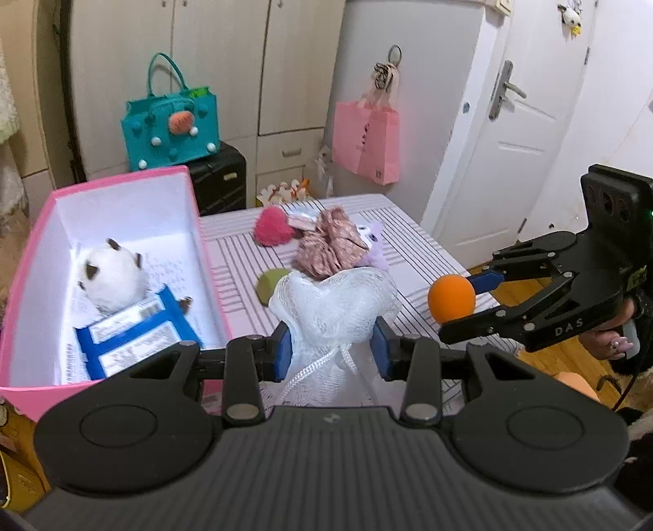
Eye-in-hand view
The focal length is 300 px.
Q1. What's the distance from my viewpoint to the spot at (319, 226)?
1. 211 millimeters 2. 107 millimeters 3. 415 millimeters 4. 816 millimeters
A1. 3. 415 millimeters

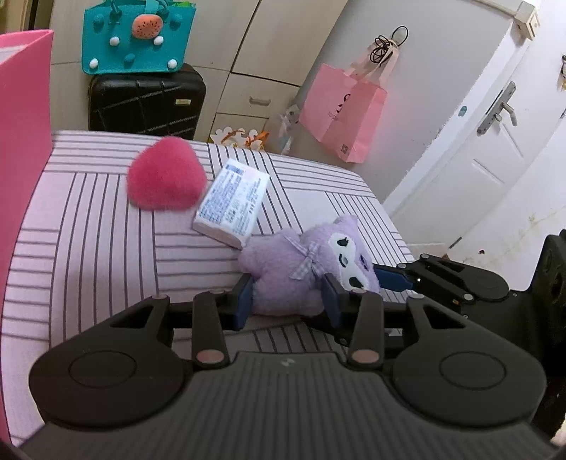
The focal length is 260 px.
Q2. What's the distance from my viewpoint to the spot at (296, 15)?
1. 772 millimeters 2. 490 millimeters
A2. 1. 772 millimeters

